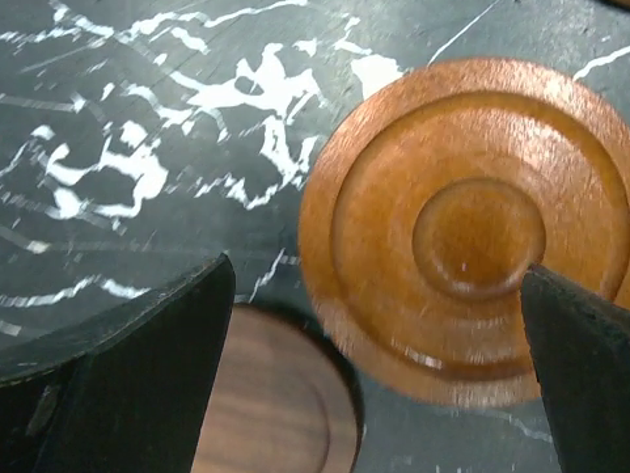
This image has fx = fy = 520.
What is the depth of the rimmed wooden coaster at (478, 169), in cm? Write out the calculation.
True size ≈ 10.8 cm
Opposite edges: (337, 345), (612, 110)
Apparent size = √((612 − 337)² + (345 − 110)²) = 362 px
Depth = focal length × true size / apparent size = 520 × 10.8 / 362 = 15.5 cm
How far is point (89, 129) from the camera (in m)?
0.166
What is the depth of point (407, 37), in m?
0.156
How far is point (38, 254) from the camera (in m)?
0.175
